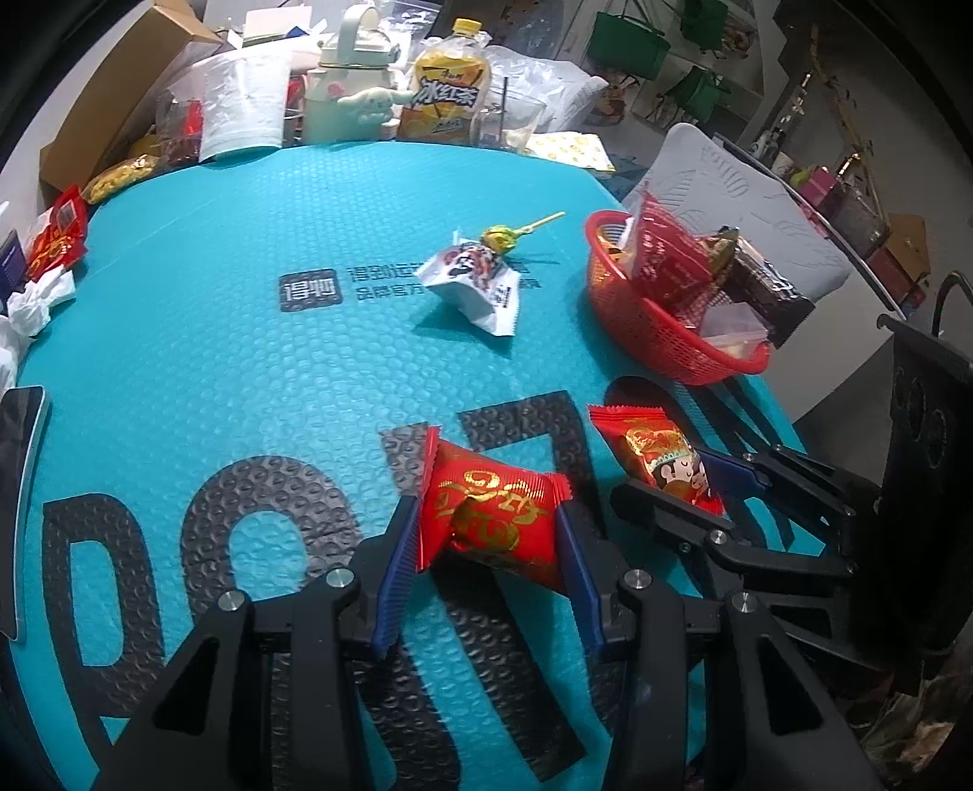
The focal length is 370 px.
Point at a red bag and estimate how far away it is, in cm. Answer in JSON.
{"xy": [484, 509], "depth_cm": 10.6}
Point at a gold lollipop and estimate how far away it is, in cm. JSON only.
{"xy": [498, 237], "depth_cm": 25.4}
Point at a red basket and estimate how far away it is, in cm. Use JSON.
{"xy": [654, 336], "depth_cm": 21.4}
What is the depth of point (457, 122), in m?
0.349
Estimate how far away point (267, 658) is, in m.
0.062
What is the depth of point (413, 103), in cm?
31.7
